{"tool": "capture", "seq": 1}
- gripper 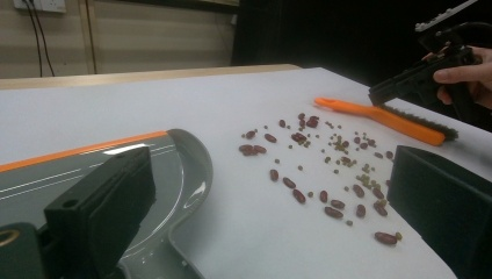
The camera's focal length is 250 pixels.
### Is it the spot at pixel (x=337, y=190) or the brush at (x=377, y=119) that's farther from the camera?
The more distant is the brush at (x=377, y=119).

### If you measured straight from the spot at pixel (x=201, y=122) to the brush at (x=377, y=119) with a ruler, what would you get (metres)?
0.302 meters or so.

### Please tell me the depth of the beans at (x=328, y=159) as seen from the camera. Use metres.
The depth is 0.291 meters.

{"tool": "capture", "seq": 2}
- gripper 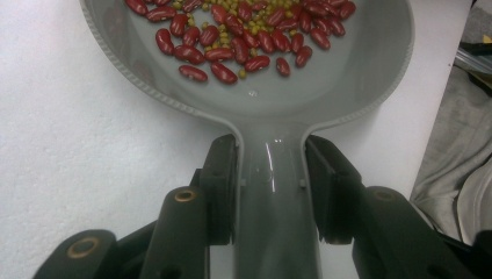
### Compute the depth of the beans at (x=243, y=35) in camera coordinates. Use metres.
0.147 meters or so.

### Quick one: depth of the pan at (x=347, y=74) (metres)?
It's roughly 0.150 meters from the lens.

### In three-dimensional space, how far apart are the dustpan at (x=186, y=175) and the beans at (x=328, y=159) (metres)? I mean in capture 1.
Looks like 0.162 meters.

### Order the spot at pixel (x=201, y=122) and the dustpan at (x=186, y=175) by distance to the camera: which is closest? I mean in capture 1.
Should be the dustpan at (x=186, y=175).

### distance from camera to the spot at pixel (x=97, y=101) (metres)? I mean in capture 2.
I'd estimate 0.127 meters.

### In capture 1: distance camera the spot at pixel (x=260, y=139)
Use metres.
Somewhere near 0.308 meters.

